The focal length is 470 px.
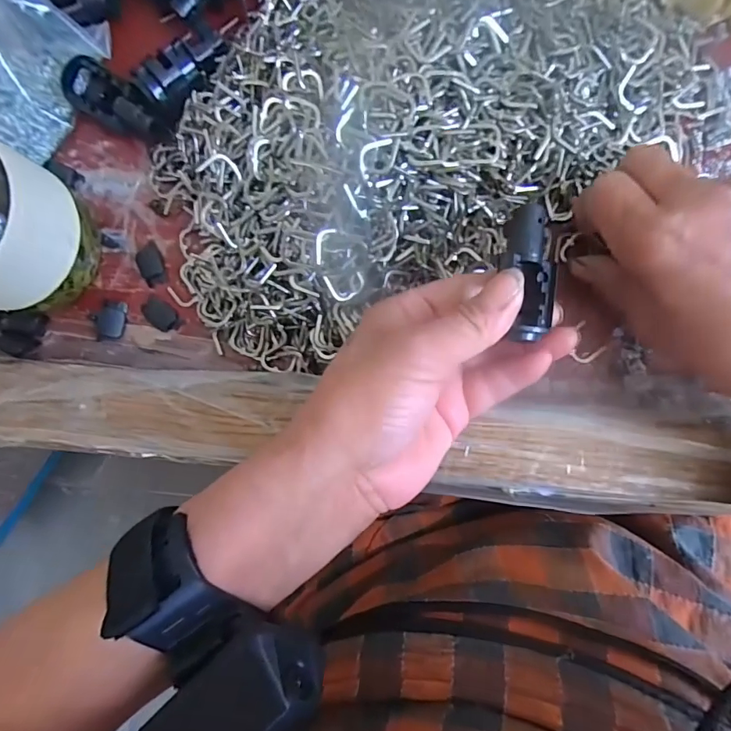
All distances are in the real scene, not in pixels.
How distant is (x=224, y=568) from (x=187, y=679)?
0.134 ft

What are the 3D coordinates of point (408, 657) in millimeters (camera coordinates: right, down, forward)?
(22, 150, 238)

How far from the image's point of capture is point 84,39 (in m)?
0.258

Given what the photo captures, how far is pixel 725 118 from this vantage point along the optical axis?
0.767 ft

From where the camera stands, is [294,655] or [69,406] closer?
[294,655]

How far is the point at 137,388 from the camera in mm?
243

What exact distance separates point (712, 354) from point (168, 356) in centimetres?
25.0

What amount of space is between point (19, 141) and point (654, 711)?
1.430 ft

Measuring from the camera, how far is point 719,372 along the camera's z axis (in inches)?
6.82

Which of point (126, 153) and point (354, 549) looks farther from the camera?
point (354, 549)

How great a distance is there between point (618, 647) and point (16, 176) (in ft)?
1.204

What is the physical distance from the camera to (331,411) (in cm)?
16.1

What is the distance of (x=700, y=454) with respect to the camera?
215 millimetres

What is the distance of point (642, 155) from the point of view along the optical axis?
196 millimetres

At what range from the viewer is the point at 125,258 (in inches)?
10.52

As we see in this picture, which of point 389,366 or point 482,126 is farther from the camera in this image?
point 482,126

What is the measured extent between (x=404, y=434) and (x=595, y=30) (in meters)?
0.218

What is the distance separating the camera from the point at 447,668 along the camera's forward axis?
0.756 ft

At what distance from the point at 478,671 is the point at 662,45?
0.321 metres

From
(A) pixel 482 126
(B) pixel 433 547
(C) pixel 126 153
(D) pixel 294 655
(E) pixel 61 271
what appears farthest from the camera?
(B) pixel 433 547

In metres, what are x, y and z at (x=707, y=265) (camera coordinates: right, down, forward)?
(0.122, -0.035, 0.167)

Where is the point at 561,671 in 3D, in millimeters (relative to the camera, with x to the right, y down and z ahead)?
(95, 148, 223)

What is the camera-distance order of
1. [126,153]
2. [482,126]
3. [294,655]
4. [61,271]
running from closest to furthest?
1. [294,655]
2. [482,126]
3. [61,271]
4. [126,153]
